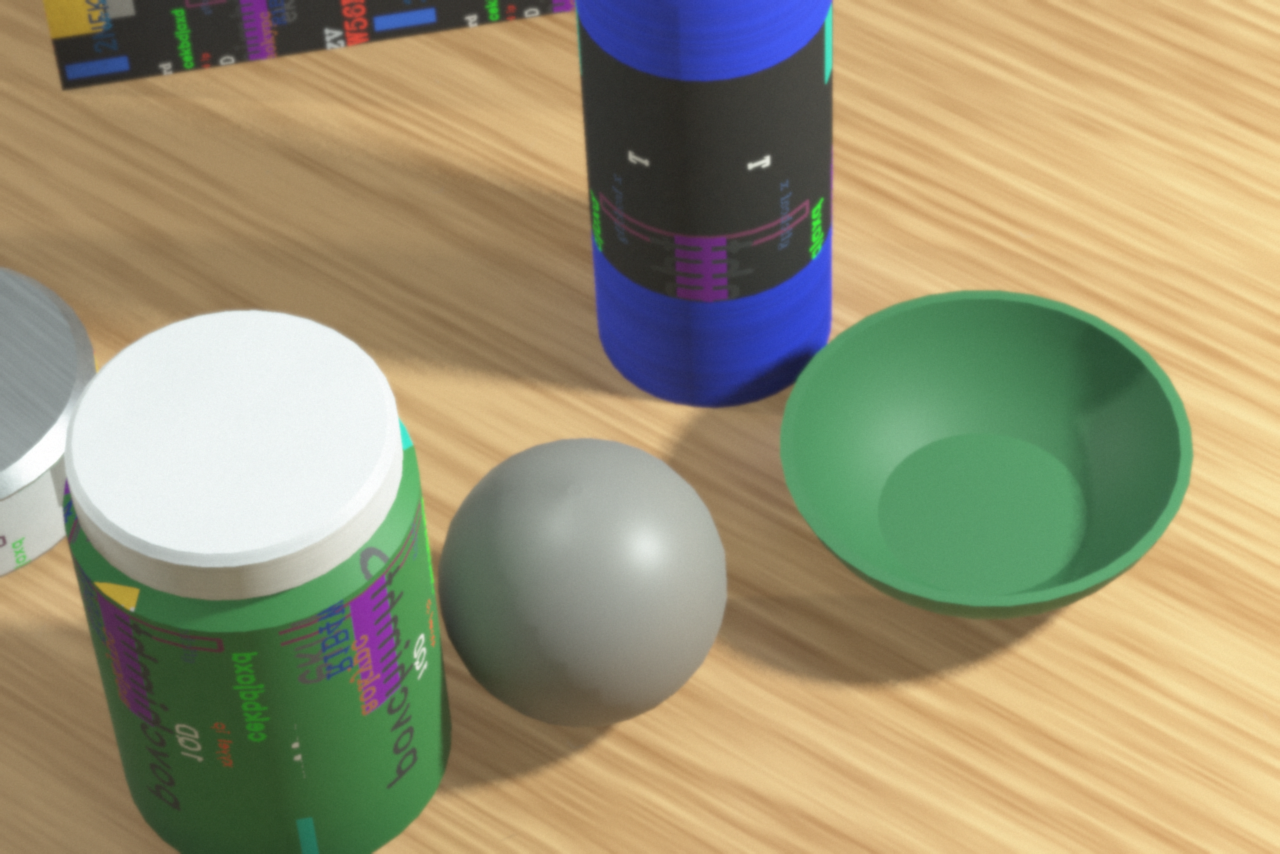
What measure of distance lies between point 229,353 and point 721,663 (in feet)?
0.52

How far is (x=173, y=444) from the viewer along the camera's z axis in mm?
798

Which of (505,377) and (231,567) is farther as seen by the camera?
(505,377)

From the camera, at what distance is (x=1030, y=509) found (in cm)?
92.5

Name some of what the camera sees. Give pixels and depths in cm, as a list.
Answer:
- bowl (986, 452): 93.7 cm
- jar (258, 587): 78.5 cm

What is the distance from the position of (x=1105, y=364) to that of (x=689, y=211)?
4.39 inches

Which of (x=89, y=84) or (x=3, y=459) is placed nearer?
(x=3, y=459)

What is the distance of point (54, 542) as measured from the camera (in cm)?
92.7

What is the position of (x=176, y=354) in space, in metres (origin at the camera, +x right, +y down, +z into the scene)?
(-0.099, -0.015, 0.814)

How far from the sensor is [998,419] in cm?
94.1

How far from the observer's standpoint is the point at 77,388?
0.92 metres

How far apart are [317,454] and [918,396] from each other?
0.20 metres

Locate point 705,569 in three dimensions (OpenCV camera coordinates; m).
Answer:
(0.015, 0.032, 0.861)

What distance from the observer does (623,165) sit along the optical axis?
89.9 cm

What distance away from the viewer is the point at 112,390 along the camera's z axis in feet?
2.65

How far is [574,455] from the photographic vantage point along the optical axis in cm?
86.3

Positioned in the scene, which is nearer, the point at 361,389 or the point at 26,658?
the point at 361,389

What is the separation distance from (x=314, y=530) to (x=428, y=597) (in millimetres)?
59
